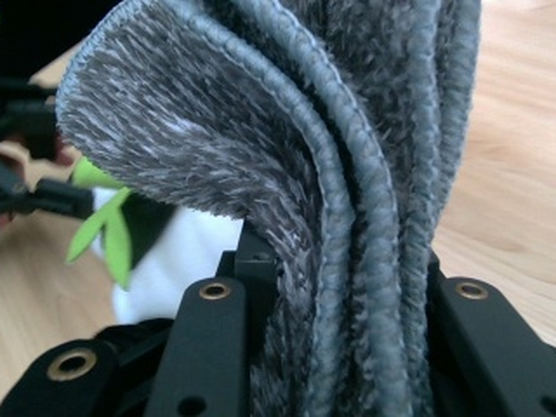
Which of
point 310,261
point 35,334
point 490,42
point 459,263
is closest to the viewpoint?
point 310,261

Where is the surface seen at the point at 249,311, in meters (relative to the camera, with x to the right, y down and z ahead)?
(-0.005, 0.020, 0.072)

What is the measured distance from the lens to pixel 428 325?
0.238 feet

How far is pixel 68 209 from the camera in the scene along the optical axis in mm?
223

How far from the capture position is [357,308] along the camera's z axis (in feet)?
0.21

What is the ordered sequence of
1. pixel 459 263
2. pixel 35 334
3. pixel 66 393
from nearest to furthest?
pixel 66 393
pixel 459 263
pixel 35 334

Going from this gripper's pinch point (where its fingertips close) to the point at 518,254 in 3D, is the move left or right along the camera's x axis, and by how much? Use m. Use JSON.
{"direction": "right", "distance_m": 0.131}

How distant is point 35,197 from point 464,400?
0.770 ft

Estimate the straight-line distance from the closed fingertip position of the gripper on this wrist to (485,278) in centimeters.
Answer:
15.5

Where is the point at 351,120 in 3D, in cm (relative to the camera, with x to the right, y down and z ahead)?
(1.3, -1.6, 6.7)

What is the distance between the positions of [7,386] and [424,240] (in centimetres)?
30.7

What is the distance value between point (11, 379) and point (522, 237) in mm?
348

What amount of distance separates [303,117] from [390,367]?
4.6cm

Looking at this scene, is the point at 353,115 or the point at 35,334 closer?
the point at 353,115

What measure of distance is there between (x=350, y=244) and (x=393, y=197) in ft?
0.04

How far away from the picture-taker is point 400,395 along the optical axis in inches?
2.27

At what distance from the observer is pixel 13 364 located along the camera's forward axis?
0.27 metres

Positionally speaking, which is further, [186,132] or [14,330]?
[14,330]

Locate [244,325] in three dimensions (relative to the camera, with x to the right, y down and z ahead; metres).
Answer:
(-0.006, 0.020, 0.063)

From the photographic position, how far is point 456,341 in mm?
62

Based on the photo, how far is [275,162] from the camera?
8.6cm

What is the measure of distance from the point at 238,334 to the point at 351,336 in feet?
0.06

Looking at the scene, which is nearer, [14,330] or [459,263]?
[459,263]

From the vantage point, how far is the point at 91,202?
22.3 cm

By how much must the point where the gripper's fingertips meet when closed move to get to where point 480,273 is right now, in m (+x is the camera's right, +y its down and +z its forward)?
(0.107, 0.032, 0.106)

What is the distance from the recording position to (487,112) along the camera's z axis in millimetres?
280

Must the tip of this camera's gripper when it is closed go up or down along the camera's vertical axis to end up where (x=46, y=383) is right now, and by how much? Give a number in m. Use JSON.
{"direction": "down", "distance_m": 0.018}
